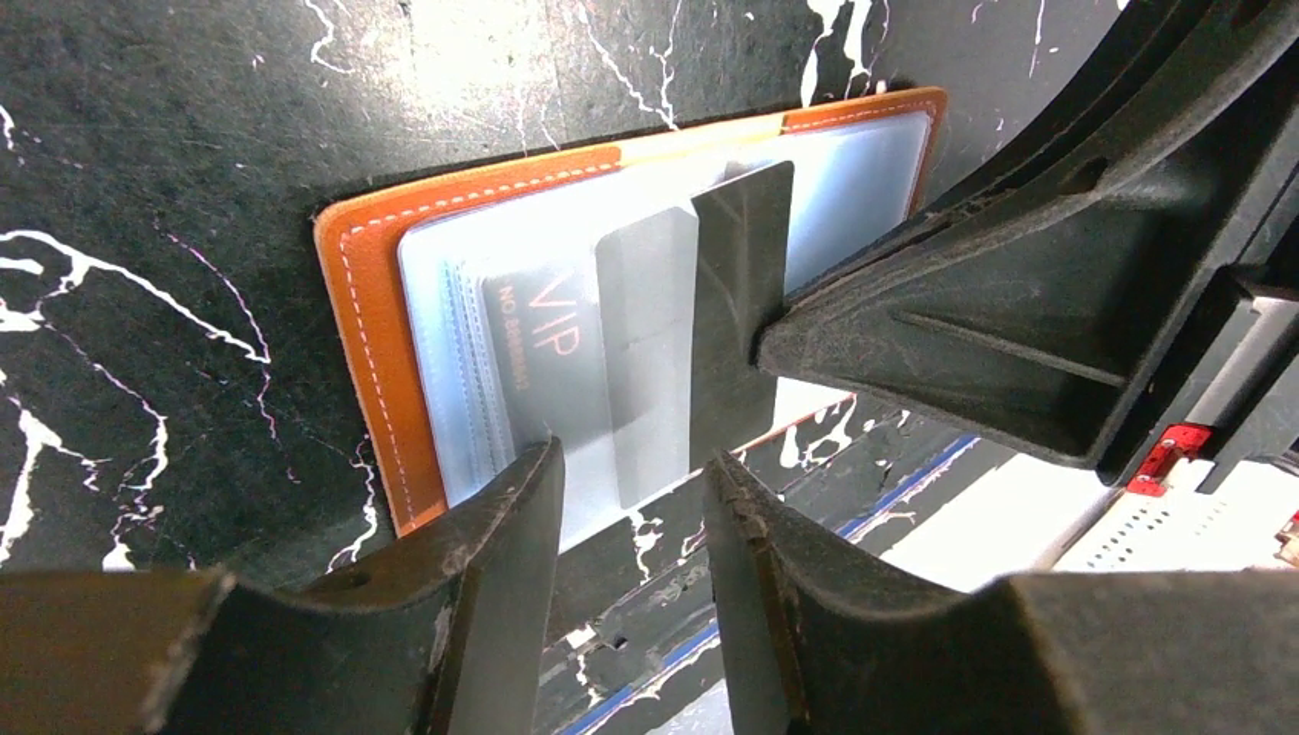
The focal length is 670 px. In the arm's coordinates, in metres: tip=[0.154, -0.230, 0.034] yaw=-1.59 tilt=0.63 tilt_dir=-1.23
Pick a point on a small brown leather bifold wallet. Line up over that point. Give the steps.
Small brown leather bifold wallet: at (561, 284)
Spot straight below the gripper: (601, 425)
Gap right in the image: about -0.007 m
Gap up in the image: about 0.040 m
Image right, in the arm's axes = (cos(yaw), sin(yaw)) = (cos(-1.59), sin(-1.59)) = (-0.019, -1.000)
Image up, in the arm's axes = (-sin(yaw), cos(yaw)) = (1.000, -0.019)
Move = gap right * image right + gap up * image up = -0.007 * (-0.019, -1.000) + 0.040 * (1.000, -0.019) = (0.040, 0.006) m
New position = tip + move = (0.154, -0.230) + (0.040, 0.006) = (0.194, -0.224) m
Length of the move = sqrt(0.040^2 + 0.006^2) = 0.040 m
Lined up already (within 0.02 m)? 0.040 >= 0.02, so no
